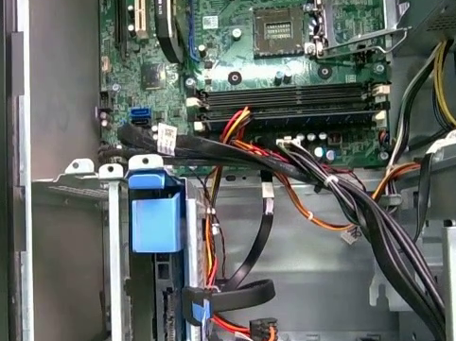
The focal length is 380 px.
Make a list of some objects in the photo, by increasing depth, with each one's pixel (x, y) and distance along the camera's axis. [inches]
1. silver metal bracket: [149, 161], 7.2 in
2. silver metal bracket: [79, 166], 7.4 in
3. black memory slot: [260, 120], 11.3 in
4. black memory slot: [351, 94], 11.9 in

